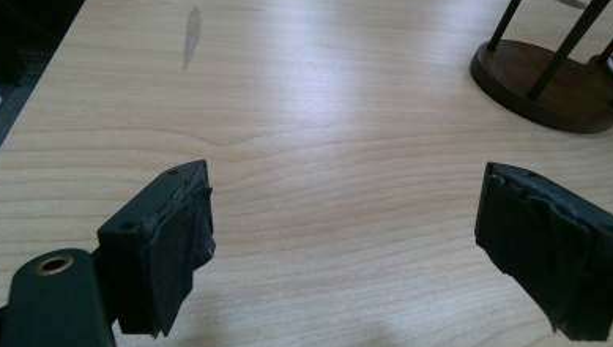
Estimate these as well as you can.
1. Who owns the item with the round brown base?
I can't tell from the photo who owns it.
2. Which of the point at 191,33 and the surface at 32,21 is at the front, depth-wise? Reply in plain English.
Closer: the point at 191,33
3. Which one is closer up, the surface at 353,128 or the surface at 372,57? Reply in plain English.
It looks like the surface at 353,128 is nearer.
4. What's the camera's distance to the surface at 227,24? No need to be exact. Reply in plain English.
The camera is 25cm from the surface at 227,24.
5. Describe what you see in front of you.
I see a light wood-grain surface with a grayish mark on it toward the upper left. At the upper right is part of an object with a round, dark brown base and thin dark rods rising from it. My two dark gripper fingers are at the left and right edges, with nothing between them but the bare surface.
